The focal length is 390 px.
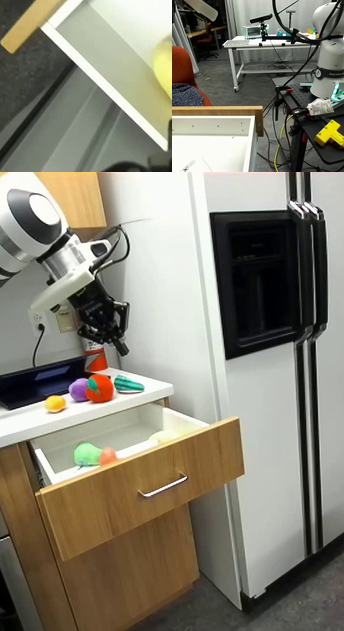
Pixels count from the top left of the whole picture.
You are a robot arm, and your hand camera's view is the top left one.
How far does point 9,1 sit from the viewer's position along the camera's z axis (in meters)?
1.49

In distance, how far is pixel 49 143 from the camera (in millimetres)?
634

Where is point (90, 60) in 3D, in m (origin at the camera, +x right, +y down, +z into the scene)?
(0.006, -0.029, 0.452)

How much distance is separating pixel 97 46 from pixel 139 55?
8.4 cm

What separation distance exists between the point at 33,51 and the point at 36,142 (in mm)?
844

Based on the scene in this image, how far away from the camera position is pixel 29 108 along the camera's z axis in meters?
1.63

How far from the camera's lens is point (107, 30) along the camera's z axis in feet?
1.70

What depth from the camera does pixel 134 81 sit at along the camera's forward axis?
491 mm

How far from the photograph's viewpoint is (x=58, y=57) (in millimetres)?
1549

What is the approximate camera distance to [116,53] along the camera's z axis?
500mm

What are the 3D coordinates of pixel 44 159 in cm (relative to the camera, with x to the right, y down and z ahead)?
(-5.9, 10.5, 56.4)

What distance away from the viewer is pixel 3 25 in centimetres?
156.5

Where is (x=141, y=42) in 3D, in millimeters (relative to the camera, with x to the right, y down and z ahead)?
(75, -59, 527)

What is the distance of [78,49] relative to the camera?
44.9 cm
